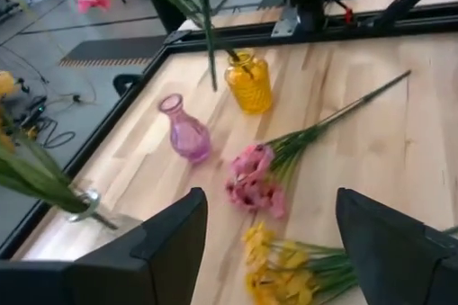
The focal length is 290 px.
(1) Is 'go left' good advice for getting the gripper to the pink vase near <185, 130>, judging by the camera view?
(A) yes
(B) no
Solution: (A) yes
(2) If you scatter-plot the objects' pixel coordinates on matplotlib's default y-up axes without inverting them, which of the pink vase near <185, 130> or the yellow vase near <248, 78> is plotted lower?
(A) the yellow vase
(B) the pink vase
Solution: (A) the yellow vase
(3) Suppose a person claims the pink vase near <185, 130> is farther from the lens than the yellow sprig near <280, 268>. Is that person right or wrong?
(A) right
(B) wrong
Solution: (A) right
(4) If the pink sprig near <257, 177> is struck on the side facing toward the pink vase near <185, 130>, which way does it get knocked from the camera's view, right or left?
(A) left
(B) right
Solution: (B) right
